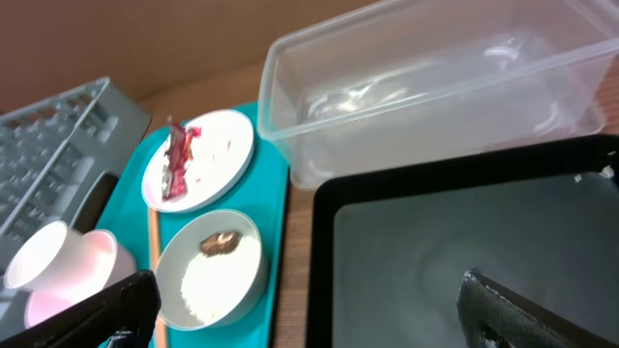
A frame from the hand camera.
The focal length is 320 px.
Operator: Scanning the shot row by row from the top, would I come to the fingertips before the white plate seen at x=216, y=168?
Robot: No.
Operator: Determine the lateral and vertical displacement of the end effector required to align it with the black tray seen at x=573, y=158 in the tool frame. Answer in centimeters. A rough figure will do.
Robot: Go 23 centimeters right and 3 centimeters down.
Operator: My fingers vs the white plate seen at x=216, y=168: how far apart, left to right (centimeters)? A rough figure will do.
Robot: Maybe 13 centimeters left.
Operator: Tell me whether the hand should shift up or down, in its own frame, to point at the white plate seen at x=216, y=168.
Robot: Move down.
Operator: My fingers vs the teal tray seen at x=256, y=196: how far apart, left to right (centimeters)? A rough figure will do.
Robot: Maybe 7 centimeters left.
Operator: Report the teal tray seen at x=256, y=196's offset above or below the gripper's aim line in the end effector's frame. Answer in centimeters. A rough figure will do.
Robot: You'd move 12 centimeters down.
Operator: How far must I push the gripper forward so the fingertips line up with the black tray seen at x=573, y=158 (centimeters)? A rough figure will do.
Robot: About 18 centimeters, forward only.
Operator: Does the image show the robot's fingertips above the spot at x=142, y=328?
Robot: Yes.
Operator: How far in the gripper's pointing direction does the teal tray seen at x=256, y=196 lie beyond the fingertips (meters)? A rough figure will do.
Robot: That'd be 0.28 meters.
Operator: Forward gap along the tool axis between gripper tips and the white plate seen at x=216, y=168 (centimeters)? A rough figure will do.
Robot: Approx. 34 centimeters.
